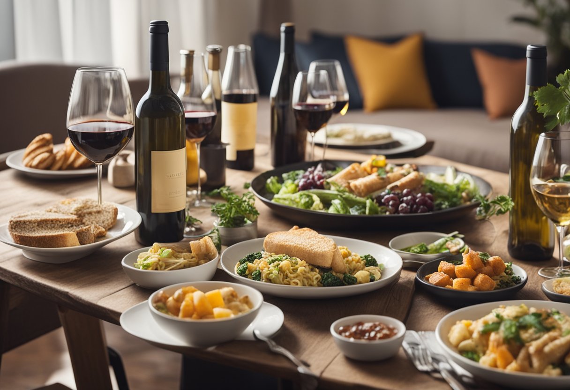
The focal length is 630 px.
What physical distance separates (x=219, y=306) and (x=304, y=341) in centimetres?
14

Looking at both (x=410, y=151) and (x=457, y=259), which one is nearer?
(x=457, y=259)

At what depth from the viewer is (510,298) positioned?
108 cm

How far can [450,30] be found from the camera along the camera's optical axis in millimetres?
5414

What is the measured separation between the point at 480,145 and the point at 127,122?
9.49 feet

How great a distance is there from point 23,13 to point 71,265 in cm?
255

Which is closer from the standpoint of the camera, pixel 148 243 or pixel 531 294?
pixel 531 294

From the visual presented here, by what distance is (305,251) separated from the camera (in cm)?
113

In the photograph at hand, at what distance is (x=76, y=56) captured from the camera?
367 centimetres

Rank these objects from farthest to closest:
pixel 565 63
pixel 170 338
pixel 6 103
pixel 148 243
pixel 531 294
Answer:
pixel 565 63 → pixel 6 103 → pixel 148 243 → pixel 531 294 → pixel 170 338

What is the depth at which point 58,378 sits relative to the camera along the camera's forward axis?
9.07 feet

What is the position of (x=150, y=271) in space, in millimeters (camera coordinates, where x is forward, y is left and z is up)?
(1083, 230, -130)

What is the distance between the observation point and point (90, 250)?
1.28 m

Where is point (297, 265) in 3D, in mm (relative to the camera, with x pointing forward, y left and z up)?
(1106, -22, -123)

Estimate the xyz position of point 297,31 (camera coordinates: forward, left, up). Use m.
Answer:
(5.77, -0.12, 1.49)

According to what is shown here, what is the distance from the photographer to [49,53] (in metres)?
3.52

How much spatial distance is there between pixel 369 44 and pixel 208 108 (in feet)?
10.7

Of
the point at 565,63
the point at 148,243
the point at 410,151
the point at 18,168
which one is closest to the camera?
the point at 148,243

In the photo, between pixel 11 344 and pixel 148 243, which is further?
pixel 11 344

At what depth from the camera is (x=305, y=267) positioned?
1.11 m

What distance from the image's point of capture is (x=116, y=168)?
1793mm

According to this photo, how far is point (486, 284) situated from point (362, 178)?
666 mm

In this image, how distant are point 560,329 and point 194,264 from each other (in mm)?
607
